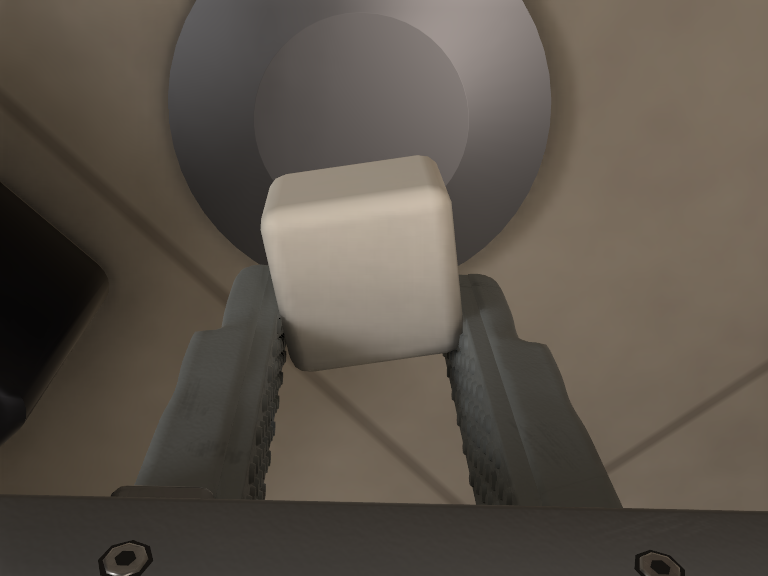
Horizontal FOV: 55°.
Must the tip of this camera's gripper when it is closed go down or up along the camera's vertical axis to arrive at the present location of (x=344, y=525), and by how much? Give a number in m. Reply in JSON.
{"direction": "down", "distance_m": 0.019}

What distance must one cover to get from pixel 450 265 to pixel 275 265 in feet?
0.105

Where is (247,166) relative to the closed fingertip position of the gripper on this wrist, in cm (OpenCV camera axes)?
(-6.1, -6.3, 18.5)

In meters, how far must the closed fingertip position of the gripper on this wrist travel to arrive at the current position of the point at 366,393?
0.272

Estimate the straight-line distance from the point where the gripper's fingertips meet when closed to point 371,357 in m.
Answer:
0.023

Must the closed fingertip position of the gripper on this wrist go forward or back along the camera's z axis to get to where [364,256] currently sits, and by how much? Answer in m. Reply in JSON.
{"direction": "back", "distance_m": 0.031}

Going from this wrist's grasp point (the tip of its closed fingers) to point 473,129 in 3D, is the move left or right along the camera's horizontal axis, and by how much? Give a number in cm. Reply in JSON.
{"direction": "right", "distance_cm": 4.6}

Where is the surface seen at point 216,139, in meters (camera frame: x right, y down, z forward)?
(-0.079, -0.070, 0.344)

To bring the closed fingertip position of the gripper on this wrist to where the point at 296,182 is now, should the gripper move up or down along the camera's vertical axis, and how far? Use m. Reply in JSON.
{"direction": "up", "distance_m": 0.025}

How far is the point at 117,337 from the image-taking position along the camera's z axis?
40.6 cm

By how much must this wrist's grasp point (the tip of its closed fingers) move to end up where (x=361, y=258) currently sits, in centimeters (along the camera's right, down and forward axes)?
(0.0, -1.0, -3.1)

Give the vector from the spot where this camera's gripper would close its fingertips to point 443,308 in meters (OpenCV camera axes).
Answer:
(0.015, -0.001, -0.026)

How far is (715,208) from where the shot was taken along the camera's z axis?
0.386m

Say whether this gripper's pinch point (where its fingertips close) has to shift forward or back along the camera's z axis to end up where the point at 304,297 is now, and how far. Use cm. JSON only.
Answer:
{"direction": "back", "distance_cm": 2.8}

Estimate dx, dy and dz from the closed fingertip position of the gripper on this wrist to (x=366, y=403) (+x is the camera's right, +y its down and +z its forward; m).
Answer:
(-0.007, 0.063, 0.269)

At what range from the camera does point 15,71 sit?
1.120 feet

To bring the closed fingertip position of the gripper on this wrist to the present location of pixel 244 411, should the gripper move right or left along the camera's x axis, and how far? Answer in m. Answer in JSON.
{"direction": "left", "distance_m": 0.017}

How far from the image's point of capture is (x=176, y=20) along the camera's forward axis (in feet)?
1.096

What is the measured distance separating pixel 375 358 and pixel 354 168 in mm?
38

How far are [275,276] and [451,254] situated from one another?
3.3cm
